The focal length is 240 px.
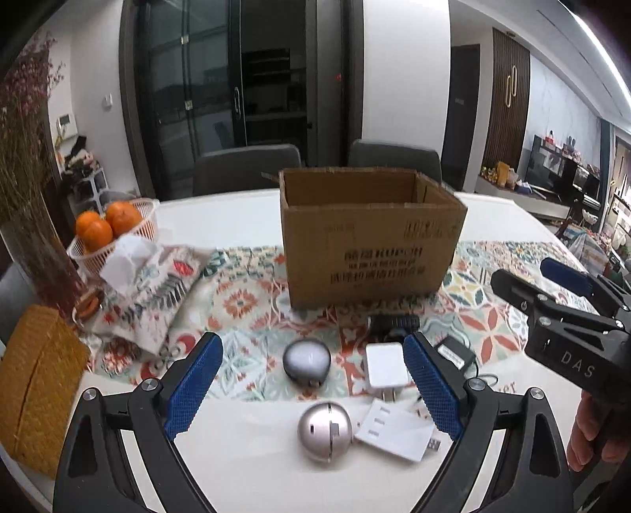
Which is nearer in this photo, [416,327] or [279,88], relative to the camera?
[416,327]

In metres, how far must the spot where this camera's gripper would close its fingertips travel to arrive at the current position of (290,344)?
0.142

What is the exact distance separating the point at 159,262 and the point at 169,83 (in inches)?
60.74

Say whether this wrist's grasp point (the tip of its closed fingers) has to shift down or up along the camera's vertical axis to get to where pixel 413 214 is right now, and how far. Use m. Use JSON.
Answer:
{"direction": "up", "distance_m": 0.094}

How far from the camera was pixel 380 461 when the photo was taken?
0.176 meters

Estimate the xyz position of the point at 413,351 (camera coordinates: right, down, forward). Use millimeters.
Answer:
(45, 37, 98)

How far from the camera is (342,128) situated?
4.677ft

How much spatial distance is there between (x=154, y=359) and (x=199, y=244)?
0.269 meters

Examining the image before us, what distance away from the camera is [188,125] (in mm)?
1240

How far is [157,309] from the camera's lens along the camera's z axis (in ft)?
0.900

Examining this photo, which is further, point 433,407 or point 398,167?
point 398,167

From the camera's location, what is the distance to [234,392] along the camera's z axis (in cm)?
23.7

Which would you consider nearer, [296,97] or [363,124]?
[363,124]

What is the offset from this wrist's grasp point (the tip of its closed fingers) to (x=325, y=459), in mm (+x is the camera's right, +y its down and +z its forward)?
(11, 136, 37)

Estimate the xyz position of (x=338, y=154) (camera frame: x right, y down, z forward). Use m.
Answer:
(0.185, -0.801, 1.575)

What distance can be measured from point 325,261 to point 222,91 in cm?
149.1

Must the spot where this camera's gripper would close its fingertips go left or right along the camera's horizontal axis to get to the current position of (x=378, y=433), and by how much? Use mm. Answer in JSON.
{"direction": "right", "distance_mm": 63}

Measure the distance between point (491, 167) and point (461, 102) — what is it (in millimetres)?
1005

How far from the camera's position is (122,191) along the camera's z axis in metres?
1.330

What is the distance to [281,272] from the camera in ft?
1.293

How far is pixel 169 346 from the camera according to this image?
0.277 m

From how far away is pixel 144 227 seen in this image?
418mm

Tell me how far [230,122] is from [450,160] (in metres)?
2.957

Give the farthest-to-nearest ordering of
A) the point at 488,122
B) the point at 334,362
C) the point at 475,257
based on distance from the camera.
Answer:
the point at 488,122 → the point at 475,257 → the point at 334,362

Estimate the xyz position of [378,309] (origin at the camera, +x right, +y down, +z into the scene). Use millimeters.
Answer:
(93, 57, 331)

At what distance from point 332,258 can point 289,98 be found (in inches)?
99.32

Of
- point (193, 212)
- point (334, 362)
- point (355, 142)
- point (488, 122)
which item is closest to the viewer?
point (334, 362)
